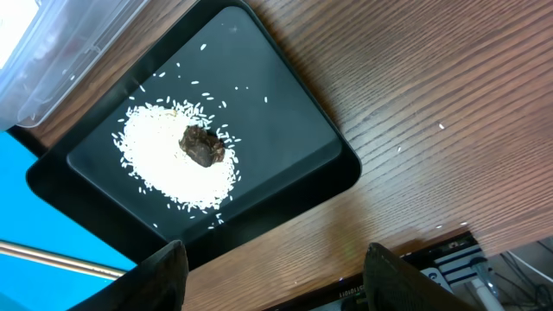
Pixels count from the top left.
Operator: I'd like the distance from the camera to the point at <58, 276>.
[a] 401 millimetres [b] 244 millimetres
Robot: a
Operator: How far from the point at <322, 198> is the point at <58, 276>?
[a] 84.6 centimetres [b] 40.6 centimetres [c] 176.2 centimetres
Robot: b
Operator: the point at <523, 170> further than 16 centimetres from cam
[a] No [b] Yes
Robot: b
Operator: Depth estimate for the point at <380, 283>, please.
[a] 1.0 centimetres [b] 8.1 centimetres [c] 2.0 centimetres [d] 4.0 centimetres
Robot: b
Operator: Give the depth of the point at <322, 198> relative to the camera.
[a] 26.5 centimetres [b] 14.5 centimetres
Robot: a
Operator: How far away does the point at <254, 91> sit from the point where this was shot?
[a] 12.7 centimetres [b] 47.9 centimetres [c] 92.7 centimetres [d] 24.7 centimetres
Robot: d
